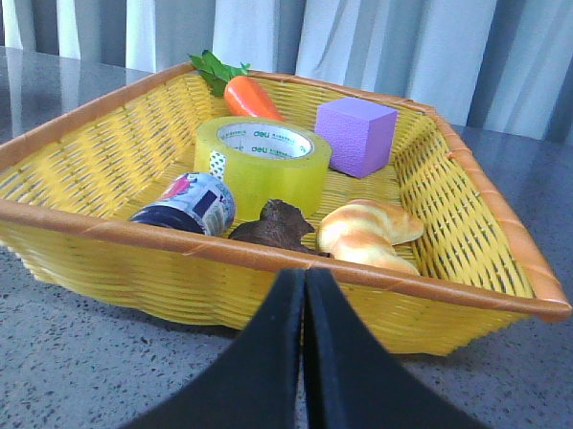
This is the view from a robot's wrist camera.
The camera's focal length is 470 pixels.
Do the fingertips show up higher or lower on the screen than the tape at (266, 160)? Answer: Lower
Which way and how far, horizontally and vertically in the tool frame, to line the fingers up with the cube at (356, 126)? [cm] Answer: 4.5 cm right; 3.1 cm down
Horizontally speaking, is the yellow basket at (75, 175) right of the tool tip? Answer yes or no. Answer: No
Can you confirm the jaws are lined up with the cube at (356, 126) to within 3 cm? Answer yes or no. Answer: No
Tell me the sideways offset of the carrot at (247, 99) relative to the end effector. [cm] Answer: 6.3 cm left
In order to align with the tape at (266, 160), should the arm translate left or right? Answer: Left
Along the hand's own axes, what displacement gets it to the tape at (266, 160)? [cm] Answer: 3.1 cm left; 3.1 cm down; 23.1 cm forward
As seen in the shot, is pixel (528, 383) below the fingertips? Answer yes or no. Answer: Yes
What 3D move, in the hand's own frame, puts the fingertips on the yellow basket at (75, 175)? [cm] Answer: 14.7 cm left; 2.6 cm down; 18.2 cm forward
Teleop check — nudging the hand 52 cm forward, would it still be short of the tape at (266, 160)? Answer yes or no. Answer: No
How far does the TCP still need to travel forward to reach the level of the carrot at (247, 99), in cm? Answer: 38.9 cm
